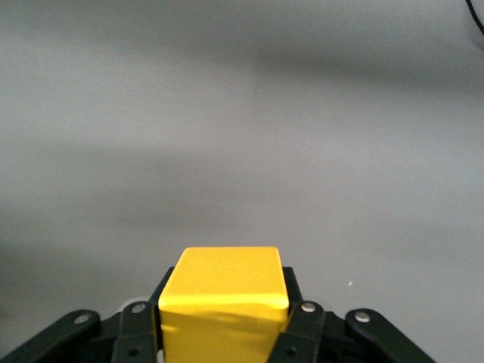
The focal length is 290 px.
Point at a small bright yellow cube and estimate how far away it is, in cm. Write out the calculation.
Position in the image: (224, 302)
Opposite edges: (159, 304), (288, 304)
Span in pixels = 288 − 159 = 129 px
Actual span ≈ 4.9 cm
Distance = focal length × actual span ÷ span in pixels = 290 × 4.9 ÷ 129 = 11.0 cm
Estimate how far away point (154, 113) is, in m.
0.423
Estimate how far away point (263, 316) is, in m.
0.109
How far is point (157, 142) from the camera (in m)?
0.433
